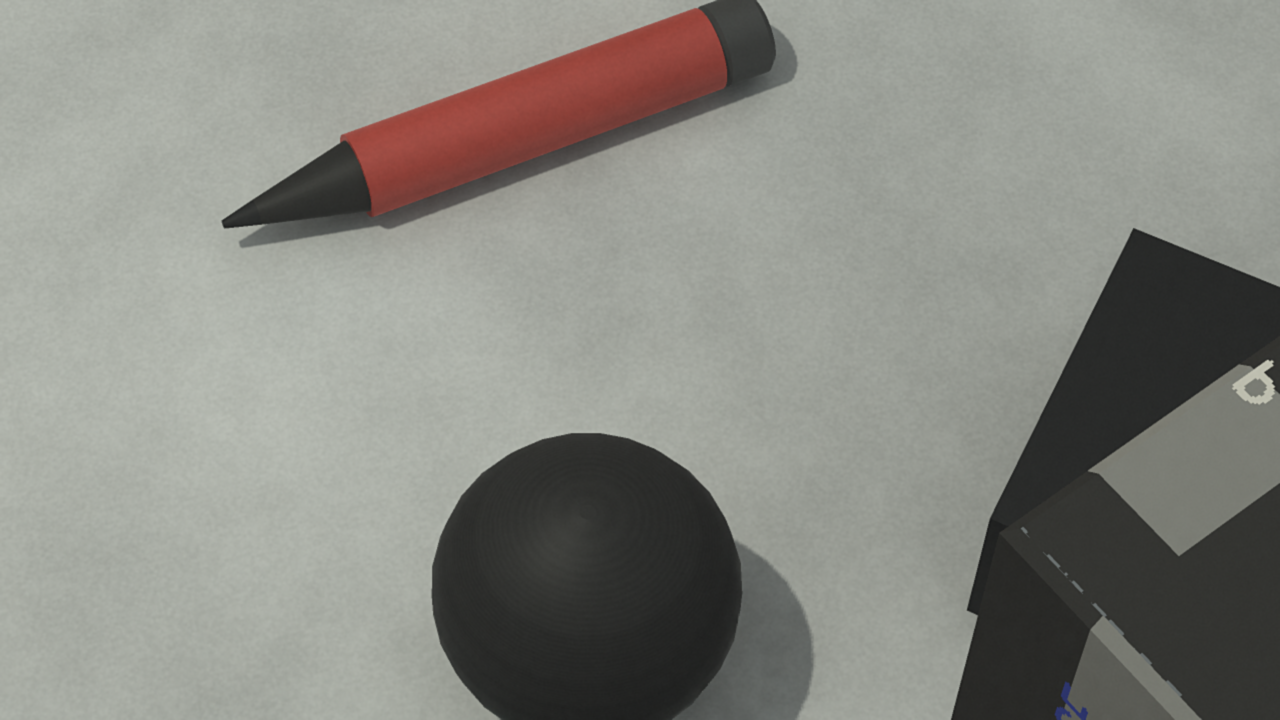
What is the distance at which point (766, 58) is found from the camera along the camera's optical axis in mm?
442

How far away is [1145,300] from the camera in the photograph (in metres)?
0.40

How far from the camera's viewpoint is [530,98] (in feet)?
1.42

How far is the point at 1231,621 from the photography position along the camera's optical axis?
0.548 ft

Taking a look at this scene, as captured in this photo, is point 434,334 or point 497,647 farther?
point 434,334

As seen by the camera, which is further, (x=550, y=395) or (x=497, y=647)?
(x=550, y=395)

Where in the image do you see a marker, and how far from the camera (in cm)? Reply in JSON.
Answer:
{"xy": [524, 115], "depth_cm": 43.1}

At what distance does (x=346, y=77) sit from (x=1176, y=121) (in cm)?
12.5

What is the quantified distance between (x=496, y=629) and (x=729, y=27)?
11.5cm

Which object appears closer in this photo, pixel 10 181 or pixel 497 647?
pixel 497 647

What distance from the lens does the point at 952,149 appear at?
0.44 meters

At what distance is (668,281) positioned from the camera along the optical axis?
0.43m

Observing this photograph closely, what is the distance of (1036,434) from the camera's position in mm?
388

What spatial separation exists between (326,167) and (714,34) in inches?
2.40

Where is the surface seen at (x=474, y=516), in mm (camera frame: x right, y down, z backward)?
(-21, 20, -370)

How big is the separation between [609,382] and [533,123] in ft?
0.13

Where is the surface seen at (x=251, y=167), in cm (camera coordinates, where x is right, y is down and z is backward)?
(-5.7, -2.8, -43.9)

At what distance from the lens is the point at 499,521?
0.37 metres
